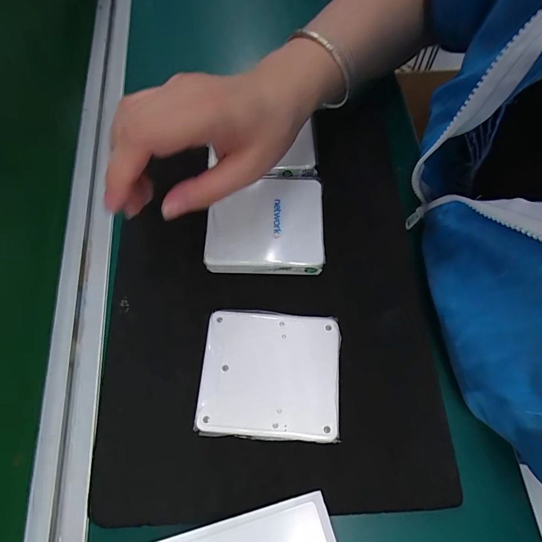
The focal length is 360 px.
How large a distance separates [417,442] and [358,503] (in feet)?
0.188

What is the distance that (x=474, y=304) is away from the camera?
23.3 centimetres

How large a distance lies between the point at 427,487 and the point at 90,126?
1.508ft

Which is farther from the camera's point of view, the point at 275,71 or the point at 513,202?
the point at 275,71

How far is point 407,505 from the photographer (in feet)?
0.772

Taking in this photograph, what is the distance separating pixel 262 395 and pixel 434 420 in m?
0.123

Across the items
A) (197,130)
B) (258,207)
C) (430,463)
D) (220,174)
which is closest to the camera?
(197,130)

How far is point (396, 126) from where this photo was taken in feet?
1.261

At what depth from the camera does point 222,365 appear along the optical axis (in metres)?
0.253

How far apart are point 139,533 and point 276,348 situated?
144mm

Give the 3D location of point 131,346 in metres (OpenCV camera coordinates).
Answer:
(-0.110, 0.060, 0.284)

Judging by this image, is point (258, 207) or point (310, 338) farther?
point (258, 207)

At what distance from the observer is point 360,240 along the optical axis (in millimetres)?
325

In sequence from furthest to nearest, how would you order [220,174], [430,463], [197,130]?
[430,463]
[220,174]
[197,130]

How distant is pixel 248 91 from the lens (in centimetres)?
21.5

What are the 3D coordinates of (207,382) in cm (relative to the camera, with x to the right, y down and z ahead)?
(-4.4, 7.7, 24.9)

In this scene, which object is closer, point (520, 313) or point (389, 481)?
point (520, 313)

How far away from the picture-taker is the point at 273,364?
0.830ft

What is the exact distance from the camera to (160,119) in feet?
0.639

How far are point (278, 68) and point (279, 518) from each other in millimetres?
288

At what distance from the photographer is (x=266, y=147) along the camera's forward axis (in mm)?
225

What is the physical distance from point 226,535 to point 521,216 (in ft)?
0.825

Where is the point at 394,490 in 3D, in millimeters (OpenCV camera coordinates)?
(82, 146, 239)
